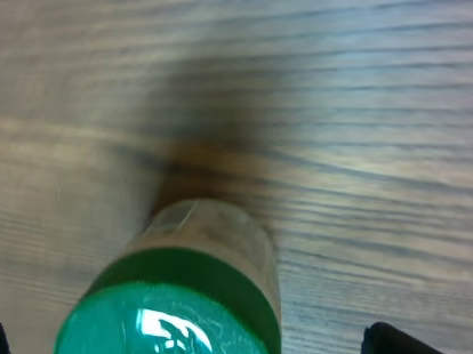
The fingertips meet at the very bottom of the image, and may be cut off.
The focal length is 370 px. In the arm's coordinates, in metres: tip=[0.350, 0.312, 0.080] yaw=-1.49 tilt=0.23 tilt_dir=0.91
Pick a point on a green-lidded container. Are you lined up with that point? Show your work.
Green-lidded container: at (169, 338)
Going straight down, the gripper lands at: (186, 339)
Gap right in the picture ≈ -0.004 m
Gap up in the picture ≈ 0.003 m
Picture right, in the arm's axes = (cos(yaw), sin(yaw)) = (cos(-1.49), sin(-1.49)) = (0.081, -0.997)
Picture up, in the arm's axes = (-sin(yaw), cos(yaw)) = (0.997, 0.081)
Move = gap right × picture right + gap up × picture up = -0.004 × (0.081, -0.997) + 0.003 × (0.997, 0.081) = (0.003, 0.004) m
Goal = tip + move = (0.350, 0.312) + (0.003, 0.004) = (0.353, 0.316) m
Length of the move = √(0.003² + 0.004²) = 0.005 m
Lined up (within 0.02 m)? 0.005 < 0.02, so yes
